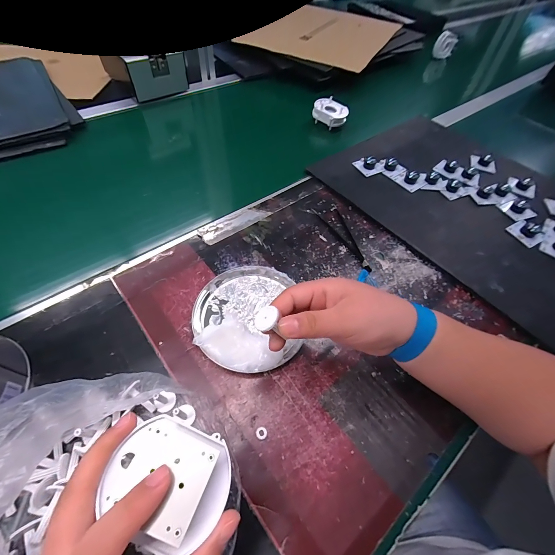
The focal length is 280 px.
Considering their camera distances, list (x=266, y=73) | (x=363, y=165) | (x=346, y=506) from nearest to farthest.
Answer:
(x=346, y=506)
(x=363, y=165)
(x=266, y=73)

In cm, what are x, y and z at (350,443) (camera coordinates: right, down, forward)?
(6.7, 15.4, 25.7)

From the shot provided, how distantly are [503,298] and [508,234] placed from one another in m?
0.14

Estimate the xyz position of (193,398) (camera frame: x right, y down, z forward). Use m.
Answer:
(-0.081, 0.118, 0.270)

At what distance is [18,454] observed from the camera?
7.59 inches

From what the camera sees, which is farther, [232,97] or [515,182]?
[232,97]

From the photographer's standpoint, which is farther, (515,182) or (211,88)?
(211,88)

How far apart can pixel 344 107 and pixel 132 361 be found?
0.59m

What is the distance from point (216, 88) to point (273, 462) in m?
0.83

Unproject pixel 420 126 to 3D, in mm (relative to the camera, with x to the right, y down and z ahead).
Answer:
(317, -333, 616)

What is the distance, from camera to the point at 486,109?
0.74m

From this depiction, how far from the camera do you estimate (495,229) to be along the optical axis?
43.2cm

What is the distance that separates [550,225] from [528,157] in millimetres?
387

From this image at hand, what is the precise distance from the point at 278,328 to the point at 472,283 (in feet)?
0.97

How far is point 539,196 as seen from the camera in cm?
47.4

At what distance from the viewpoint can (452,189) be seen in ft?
1.55

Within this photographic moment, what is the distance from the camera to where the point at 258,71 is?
0.70 meters

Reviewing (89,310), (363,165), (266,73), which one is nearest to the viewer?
(89,310)

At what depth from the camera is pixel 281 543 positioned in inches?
8.51

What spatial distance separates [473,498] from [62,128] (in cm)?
95.1

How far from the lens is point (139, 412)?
0.26 meters

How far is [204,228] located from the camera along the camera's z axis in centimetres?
39.8

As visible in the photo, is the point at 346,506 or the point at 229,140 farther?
the point at 229,140
